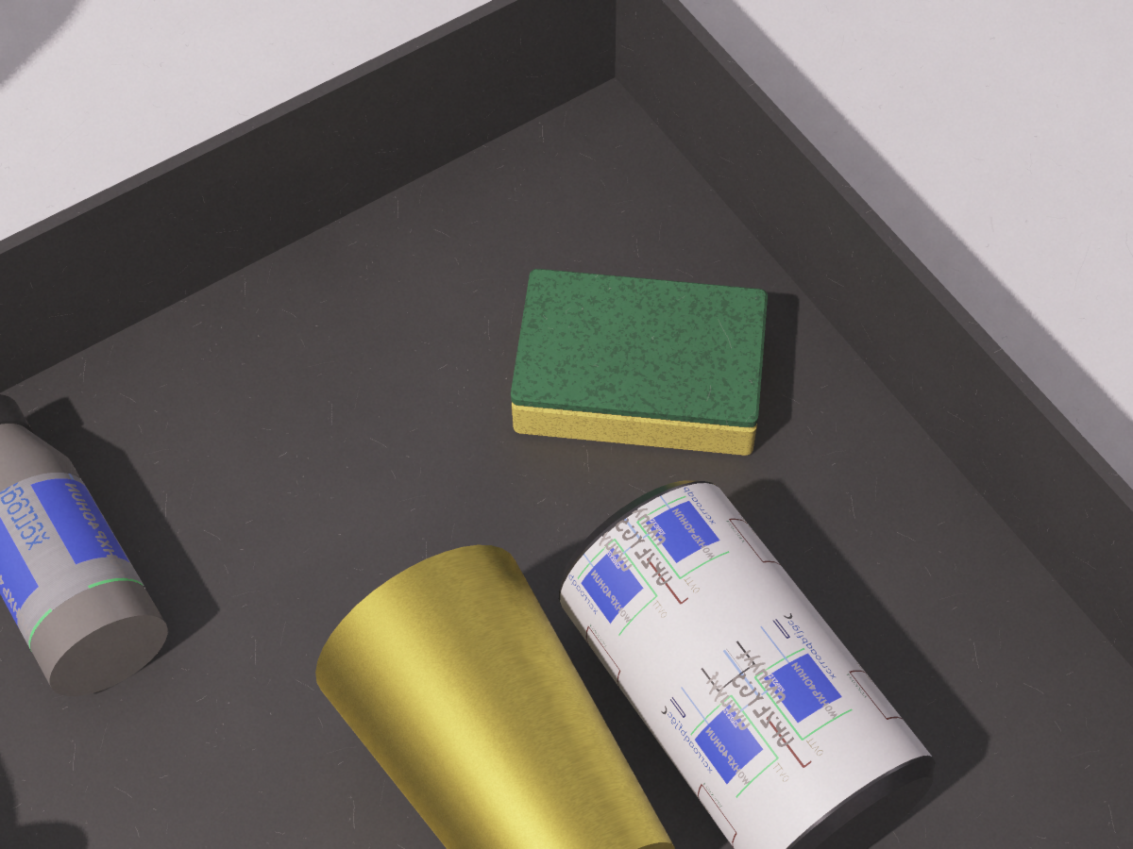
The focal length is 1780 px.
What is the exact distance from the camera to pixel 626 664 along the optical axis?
56.2cm

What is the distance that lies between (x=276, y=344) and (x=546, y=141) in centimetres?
14.2

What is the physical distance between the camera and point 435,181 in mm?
717

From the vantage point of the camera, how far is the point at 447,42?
66.5 cm

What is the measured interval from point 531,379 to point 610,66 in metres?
0.167

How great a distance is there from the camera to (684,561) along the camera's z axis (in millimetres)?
557

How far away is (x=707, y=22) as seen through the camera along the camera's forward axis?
2.500 feet

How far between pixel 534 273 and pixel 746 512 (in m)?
0.119

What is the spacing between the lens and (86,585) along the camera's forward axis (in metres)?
0.583

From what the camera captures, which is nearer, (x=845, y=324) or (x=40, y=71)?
(x=845, y=324)

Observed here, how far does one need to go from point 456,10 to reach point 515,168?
0.304ft

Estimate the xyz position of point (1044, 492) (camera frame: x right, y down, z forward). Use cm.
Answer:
(16.2, 2.3, 60.0)

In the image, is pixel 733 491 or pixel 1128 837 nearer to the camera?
pixel 1128 837

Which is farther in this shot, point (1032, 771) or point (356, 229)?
point (356, 229)

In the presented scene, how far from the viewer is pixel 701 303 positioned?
2.143 ft

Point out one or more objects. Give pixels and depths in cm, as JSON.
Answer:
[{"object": "sponge", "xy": [639, 361], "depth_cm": 64.1}]

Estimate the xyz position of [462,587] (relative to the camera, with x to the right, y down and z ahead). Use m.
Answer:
(-0.032, 0.050, 0.547)

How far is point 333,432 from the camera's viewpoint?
659 mm
